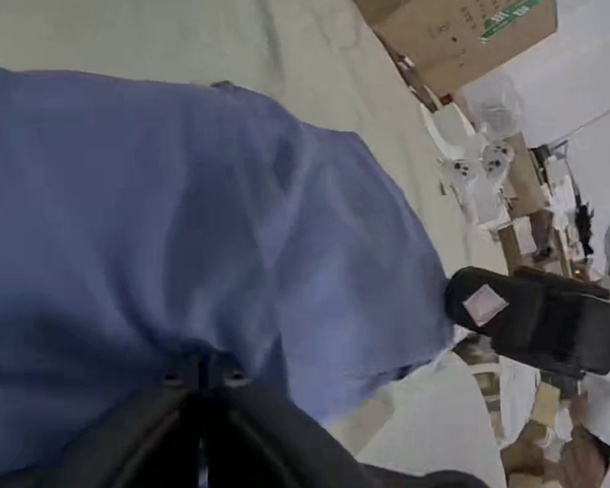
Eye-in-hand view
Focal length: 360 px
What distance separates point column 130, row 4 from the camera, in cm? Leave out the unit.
16.4
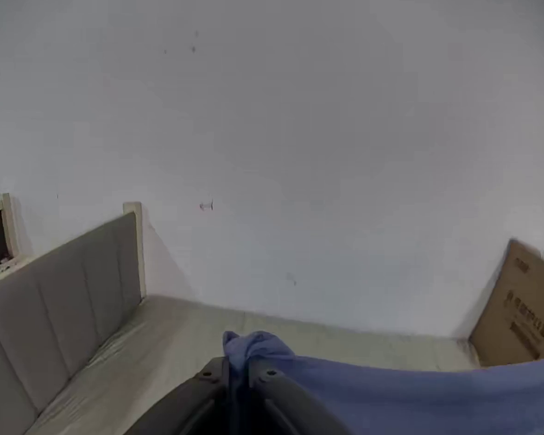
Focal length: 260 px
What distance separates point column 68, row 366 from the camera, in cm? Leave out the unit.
48.0
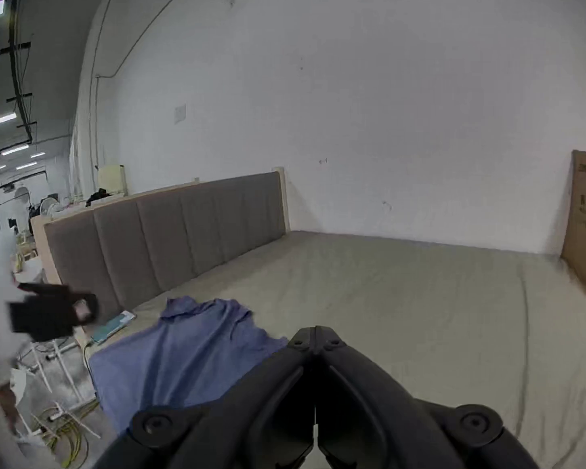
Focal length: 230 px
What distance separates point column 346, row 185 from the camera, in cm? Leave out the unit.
111.4
